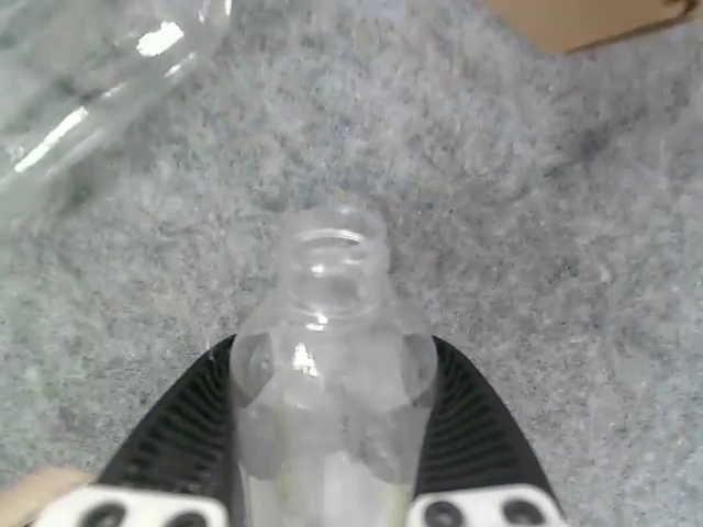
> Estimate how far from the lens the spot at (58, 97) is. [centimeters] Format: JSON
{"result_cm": 13.8}
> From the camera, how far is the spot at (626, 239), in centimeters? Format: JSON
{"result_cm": 15.8}
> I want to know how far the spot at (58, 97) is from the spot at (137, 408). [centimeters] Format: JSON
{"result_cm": 9.6}
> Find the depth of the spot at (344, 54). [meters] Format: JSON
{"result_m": 0.143}
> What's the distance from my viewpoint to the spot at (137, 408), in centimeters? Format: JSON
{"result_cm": 16.0}
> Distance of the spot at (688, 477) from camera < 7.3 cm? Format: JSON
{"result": false}
